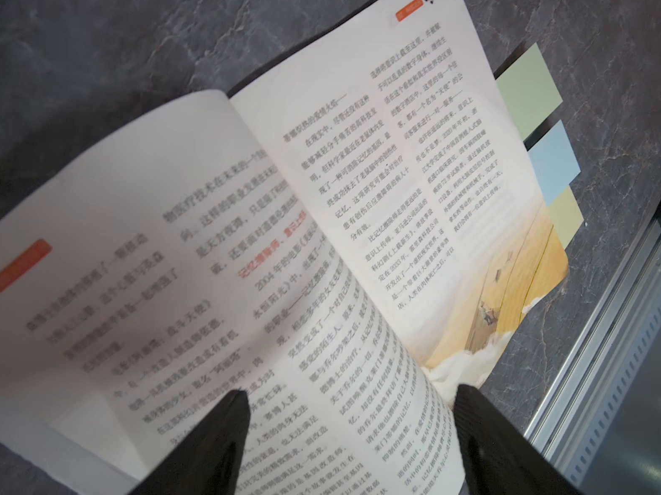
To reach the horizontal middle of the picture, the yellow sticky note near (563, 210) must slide left.
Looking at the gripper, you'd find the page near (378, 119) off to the right in this shot.
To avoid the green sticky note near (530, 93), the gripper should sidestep left.
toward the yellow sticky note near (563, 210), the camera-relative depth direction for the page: farther
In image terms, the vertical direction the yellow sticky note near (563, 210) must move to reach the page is up.
